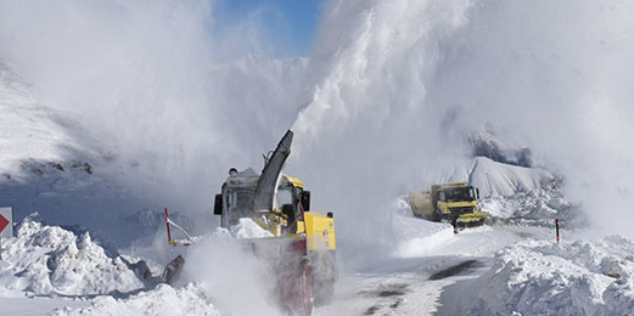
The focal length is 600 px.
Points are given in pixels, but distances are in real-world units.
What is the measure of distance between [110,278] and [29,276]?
4.58 ft

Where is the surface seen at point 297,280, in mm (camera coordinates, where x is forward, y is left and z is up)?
(10983, 324, -2193)

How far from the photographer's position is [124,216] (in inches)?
804

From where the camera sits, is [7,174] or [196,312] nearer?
[196,312]

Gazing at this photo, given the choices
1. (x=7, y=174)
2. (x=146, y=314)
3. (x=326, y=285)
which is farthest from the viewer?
(x=7, y=174)

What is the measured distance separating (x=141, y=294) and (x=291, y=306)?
2918 mm

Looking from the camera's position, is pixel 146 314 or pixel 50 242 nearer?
pixel 146 314

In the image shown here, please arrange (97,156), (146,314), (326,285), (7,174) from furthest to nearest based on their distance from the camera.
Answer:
1. (97,156)
2. (7,174)
3. (326,285)
4. (146,314)

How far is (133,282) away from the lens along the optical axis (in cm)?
1265

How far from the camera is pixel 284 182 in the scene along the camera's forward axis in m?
13.2

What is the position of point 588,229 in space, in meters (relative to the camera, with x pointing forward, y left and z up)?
(27.89, -13.00, -3.42)

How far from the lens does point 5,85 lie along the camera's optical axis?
3170cm

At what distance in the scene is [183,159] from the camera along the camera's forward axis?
90.8ft

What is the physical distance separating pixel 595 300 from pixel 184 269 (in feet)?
22.3

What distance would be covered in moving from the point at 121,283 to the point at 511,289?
751cm

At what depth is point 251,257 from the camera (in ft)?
36.0

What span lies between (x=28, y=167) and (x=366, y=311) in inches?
623

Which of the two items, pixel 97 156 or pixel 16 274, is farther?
pixel 97 156

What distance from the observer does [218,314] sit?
975 centimetres

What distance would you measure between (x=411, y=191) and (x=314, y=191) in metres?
30.5

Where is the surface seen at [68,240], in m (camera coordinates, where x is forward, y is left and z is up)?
(13.01, 5.06, -1.68)

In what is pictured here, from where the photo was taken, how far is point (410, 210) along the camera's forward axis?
1797 inches

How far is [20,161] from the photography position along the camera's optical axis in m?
23.0
